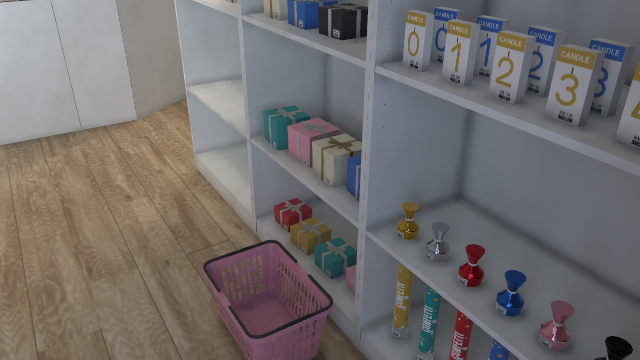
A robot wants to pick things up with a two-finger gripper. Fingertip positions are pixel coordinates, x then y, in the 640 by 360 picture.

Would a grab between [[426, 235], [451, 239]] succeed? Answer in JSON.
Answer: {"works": true}

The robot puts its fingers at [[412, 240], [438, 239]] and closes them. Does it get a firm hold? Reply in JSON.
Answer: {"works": false, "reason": "finger_hits_object"}

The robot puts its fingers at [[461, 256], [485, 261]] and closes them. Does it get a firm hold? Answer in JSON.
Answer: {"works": true}

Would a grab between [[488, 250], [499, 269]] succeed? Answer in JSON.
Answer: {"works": false, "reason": "misses"}

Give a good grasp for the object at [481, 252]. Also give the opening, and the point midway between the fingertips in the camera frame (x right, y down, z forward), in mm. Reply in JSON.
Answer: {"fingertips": [[459, 258], [486, 263]], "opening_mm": 65, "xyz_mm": [378, 200, 1232]}

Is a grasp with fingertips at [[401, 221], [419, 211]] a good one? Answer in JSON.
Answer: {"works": true}

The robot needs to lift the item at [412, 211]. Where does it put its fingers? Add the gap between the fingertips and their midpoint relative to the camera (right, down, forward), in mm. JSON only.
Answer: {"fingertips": [[397, 215], [421, 218]], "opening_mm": 66, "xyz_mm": [252, 104, 1409]}

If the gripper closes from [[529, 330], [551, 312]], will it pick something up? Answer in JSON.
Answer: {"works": false, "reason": "finger_hits_object"}

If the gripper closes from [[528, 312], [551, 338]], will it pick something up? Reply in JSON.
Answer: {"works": false, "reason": "misses"}

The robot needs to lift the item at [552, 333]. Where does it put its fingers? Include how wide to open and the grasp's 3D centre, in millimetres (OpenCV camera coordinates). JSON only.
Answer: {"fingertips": [[542, 314], [576, 326]], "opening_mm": 67, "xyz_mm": [504, 296, 1053]}

